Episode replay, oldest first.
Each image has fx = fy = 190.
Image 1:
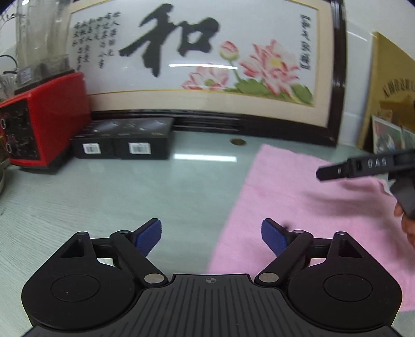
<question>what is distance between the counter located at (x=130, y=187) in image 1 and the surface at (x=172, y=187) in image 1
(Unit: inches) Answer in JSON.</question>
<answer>{"answer_in": 2.5}</answer>
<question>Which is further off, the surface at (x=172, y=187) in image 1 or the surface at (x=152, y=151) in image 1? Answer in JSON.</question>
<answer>{"answer": "surface at (x=152, y=151) in image 1"}</answer>
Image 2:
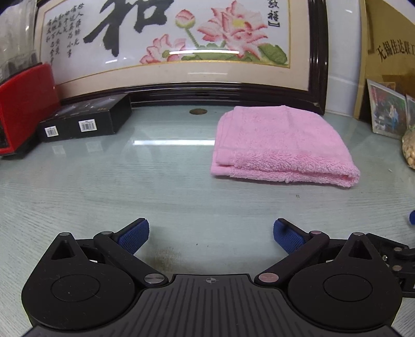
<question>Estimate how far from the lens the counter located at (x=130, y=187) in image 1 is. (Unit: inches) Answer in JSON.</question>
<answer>{"answer_in": 10.4}</answer>
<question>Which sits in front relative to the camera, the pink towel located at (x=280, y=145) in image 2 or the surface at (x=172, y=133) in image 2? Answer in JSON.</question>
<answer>{"answer": "pink towel located at (x=280, y=145) in image 2"}</answer>
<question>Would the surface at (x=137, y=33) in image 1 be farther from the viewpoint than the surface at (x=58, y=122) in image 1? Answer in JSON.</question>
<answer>{"answer": true}</answer>
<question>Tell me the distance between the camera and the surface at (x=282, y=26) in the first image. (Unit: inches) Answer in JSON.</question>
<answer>{"answer_in": 12.5}</answer>
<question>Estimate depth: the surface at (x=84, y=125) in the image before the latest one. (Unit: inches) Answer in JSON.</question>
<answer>{"answer_in": 13.3}</answer>
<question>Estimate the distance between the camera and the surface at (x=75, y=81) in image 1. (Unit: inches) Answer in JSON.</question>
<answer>{"answer_in": 10.9}</answer>
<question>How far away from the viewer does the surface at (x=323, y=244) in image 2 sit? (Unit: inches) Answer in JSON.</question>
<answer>{"answer_in": 3.1}</answer>
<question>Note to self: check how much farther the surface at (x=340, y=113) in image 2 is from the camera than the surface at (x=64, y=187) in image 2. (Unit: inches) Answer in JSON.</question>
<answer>{"answer_in": 7.7}</answer>
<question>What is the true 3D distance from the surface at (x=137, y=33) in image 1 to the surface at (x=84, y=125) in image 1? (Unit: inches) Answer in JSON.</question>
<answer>{"answer_in": 9.5}</answer>
